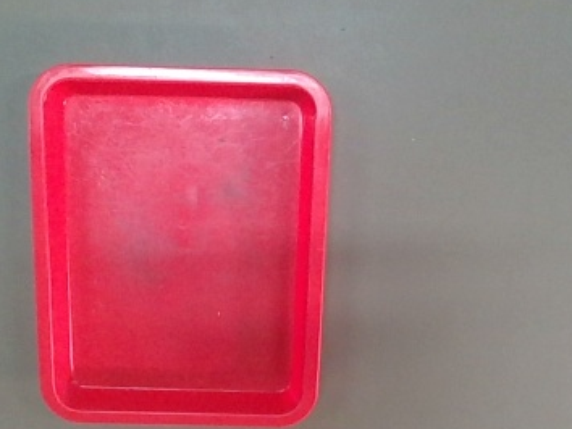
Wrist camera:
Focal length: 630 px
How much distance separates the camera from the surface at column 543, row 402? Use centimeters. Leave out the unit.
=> 63.3
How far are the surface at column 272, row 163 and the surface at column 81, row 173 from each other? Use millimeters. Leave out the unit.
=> 178
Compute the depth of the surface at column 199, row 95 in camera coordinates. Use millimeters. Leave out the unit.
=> 573
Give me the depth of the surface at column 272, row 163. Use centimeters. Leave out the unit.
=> 58.6
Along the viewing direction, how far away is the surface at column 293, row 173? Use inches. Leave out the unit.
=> 23.1
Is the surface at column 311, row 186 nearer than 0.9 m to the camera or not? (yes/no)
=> yes
